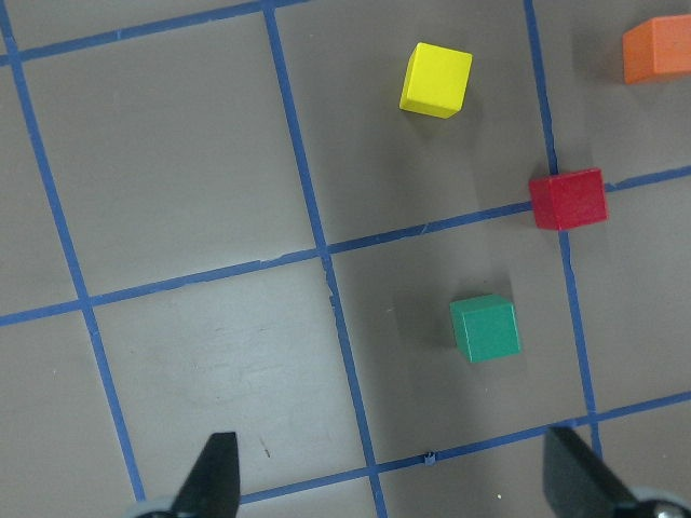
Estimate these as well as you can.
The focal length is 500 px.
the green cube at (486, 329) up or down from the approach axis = down
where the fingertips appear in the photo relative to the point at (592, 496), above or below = above
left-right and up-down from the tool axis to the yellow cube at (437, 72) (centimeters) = 6.2 right, 18.7 up
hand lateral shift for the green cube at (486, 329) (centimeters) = 11.4 right
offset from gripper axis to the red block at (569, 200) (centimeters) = 18.6 right, 7.9 up
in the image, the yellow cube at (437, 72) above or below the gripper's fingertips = above
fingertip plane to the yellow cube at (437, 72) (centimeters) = 29.3
